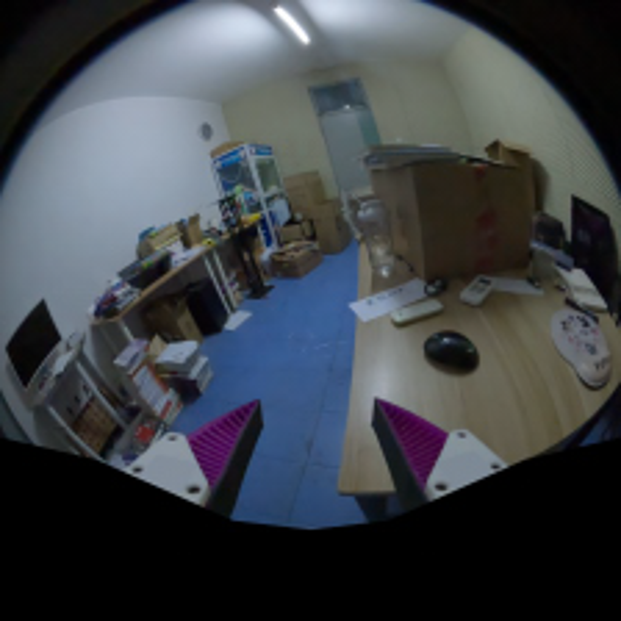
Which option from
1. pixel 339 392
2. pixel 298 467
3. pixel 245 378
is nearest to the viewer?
pixel 298 467

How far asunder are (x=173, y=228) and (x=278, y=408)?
75.20 inches

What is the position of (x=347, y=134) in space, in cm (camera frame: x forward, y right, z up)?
(301.6, 57.5, 273.2)

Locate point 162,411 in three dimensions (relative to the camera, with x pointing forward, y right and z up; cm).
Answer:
(124.2, -95.9, -65.7)

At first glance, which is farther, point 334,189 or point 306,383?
point 334,189

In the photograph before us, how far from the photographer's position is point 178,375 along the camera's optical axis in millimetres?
1412

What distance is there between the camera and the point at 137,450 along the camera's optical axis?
1.008 meters

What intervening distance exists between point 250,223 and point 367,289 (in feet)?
8.238

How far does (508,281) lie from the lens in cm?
49.3

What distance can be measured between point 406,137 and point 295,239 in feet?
8.041

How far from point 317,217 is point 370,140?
165.1 cm

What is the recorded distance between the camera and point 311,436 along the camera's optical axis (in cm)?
107.1

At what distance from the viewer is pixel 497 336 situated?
14.25 inches

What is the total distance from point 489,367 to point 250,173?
349.5 cm

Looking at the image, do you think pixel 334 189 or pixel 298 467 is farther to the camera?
pixel 334 189

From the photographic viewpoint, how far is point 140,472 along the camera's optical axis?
0.060 meters

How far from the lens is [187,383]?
144.5 centimetres

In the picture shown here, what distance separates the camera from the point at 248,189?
3.047 meters

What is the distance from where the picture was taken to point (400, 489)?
0.083m

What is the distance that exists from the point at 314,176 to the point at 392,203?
2.856 meters

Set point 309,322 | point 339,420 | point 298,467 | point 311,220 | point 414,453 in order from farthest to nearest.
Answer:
point 311,220 > point 309,322 > point 339,420 > point 298,467 > point 414,453

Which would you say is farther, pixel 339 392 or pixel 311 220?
pixel 311 220

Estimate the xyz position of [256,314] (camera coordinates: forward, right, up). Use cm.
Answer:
(230.2, -52.5, -4.6)
